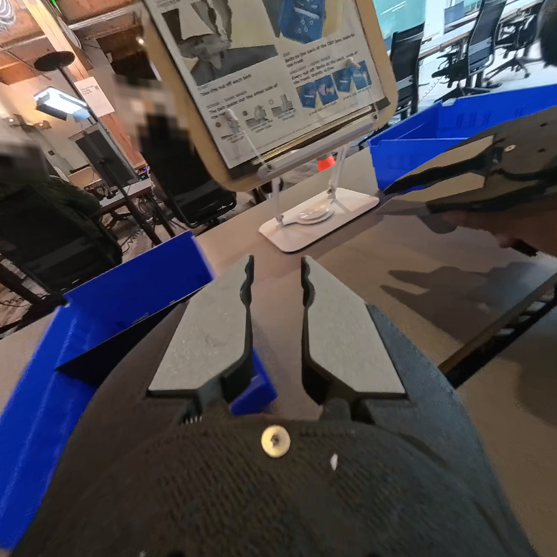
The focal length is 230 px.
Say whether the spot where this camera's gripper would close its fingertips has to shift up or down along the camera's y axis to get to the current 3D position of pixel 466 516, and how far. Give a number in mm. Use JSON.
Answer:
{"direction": "down", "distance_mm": 56}

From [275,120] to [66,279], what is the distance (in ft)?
6.846

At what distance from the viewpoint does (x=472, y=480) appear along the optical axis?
0.156 ft

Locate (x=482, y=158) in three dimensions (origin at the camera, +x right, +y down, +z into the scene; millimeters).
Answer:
(182, -107, 208)

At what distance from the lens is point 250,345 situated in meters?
0.078

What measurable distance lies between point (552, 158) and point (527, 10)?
16.884 feet

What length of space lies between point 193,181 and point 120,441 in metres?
2.047

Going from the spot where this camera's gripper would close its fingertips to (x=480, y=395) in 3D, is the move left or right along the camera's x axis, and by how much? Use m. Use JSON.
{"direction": "right", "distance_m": 0.164}

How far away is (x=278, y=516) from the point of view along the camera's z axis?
40 mm

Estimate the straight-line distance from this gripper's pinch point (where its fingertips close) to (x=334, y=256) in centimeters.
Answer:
24.9

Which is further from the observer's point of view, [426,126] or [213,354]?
[426,126]

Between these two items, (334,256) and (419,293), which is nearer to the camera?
(419,293)

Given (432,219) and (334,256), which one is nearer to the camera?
(432,219)

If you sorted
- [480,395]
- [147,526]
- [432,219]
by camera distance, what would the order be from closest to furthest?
[147,526] → [480,395] → [432,219]

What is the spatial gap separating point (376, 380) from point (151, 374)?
64 millimetres

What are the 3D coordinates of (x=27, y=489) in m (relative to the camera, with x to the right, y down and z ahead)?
(-0.197, 0.166, 0.184)

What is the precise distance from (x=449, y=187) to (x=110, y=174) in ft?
5.582

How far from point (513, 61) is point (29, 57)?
24.954ft

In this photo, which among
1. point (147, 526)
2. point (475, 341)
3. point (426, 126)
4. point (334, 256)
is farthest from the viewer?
point (426, 126)

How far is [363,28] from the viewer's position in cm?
35.6

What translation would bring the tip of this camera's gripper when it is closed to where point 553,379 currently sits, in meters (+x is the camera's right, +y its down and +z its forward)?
(0.214, 0.093, 0.029)

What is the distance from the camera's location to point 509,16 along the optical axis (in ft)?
9.680

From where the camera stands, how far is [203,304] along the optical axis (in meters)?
0.093

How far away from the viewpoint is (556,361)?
0.621 ft

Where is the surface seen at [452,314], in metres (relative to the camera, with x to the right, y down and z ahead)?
(0.183, 0.038, 0.246)

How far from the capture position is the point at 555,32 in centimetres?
11.8

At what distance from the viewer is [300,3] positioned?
0.327m
